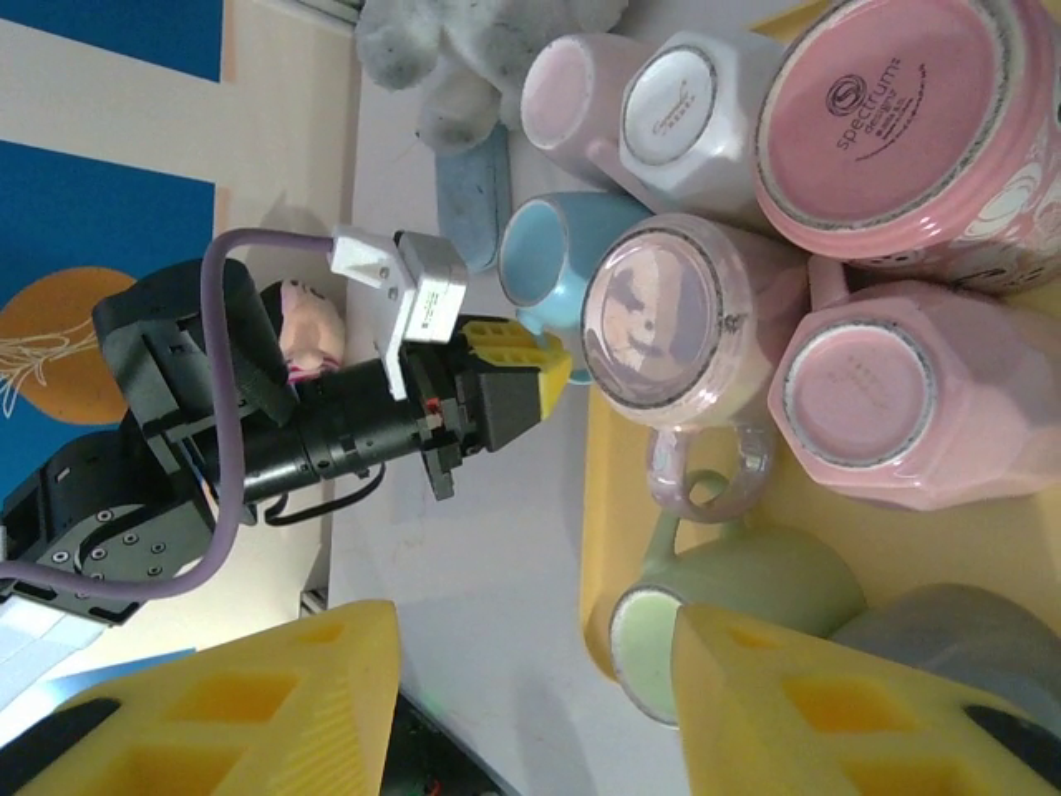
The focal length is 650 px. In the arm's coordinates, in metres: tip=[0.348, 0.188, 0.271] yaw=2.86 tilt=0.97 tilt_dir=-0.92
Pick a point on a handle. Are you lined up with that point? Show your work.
Handle: at (756, 440)
Going straight down, the gripper lands at: (1016, 502)
Error right in the picture ≈ -0.099 m
Error up in the picture ≈ 0.023 m
Picture right, in the arm's axes = (cos(yaw), sin(yaw)) = (cos(2.86), sin(2.86)) = (-0.961, 0.278)
Picture up, in the arm's axes = (-sin(yaw), cos(yaw)) = (-0.278, -0.961)
Move = error right · picture right + error up · picture up = -0.099 · (-0.961, 0.278) + 0.023 · (-0.278, -0.961) = (0.089, -0.050) m
Goal = tip + move = (0.348, 0.188) + (0.089, -0.050) = (0.437, 0.138) m
Length of the move = √(0.089² + (-0.050)²) = 0.102 m
Lined up (within 0.02 m)? 0.102 ≥ 0.02, so no
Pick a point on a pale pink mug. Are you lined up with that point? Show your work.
Pale pink mug: at (915, 390)
Going straight down, the gripper lands at: (1016, 502)
Error right in the picture ≈ 0.001 m
Error up in the picture ≈ 0.040 m
Picture right, in the arm's axes = (cos(yaw), sin(yaw)) = (cos(2.86), sin(2.86)) = (-0.961, 0.278)
Picture up, in the arm's axes = (-sin(yaw), cos(yaw)) = (-0.278, -0.961)
Move = error right · picture right + error up · picture up = 0.001 · (-0.961, 0.278) + 0.040 · (-0.278, -0.961) = (-0.012, -0.038) m
Goal = tip + move = (0.348, 0.188) + (-0.012, -0.038) = (0.336, 0.150) m
Length of the move = √((-0.012)² + (-0.038)²) = 0.040 m
Lined up (within 0.02 m)? 0.040 ≥ 0.02, so no
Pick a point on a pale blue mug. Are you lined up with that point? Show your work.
Pale blue mug: at (557, 239)
Going straight down, the gripper lands at: (1016, 502)
Error right in the picture ≈ -0.161 m
Error up in the picture ≈ 0.121 m
Picture right, in the arm's axes = (cos(yaw), sin(yaw)) = (cos(2.86), sin(2.86)) = (-0.961, 0.278)
Picture up, in the arm's axes = (-sin(yaw), cos(yaw)) = (-0.278, -0.961)
Move = error right · picture right + error up · picture up = -0.161 · (-0.961, 0.278) + 0.121 · (-0.278, -0.961) = (0.121, -0.161) m
Goal = tip + move = (0.348, 0.188) + (0.121, -0.161) = (0.469, 0.027) m
Length of the move = √(0.121² + (-0.161)²) = 0.201 m
Lined up (within 0.02 m)? 0.201 ≥ 0.02, so no
